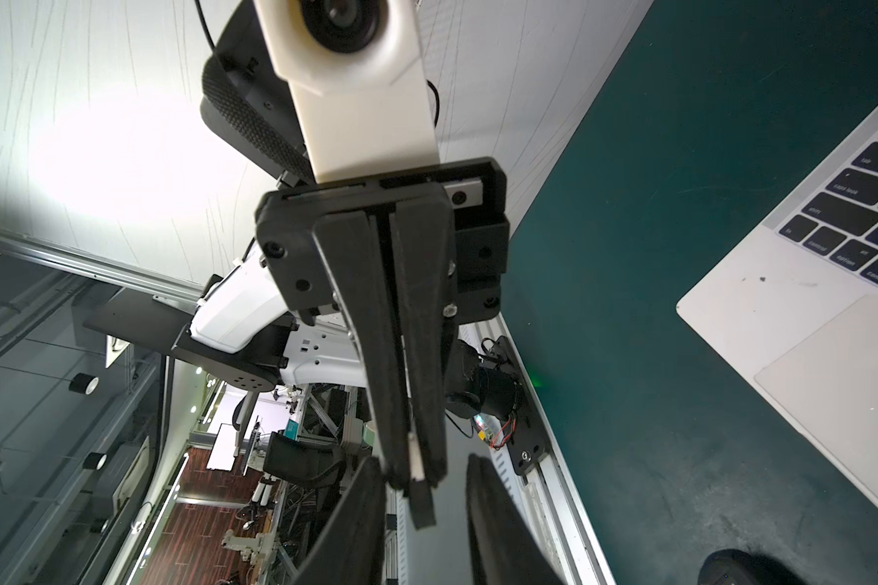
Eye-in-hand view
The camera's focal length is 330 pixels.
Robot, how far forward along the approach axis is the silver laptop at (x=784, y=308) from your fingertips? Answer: Approx. 16 cm.
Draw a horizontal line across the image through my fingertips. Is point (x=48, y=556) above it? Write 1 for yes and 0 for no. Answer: 0.
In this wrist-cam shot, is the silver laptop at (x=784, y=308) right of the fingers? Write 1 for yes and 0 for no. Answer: 1
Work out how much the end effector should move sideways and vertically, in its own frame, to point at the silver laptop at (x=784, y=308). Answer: 28 cm right and 4 cm down.
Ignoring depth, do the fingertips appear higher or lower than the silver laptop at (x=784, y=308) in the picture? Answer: Lower.
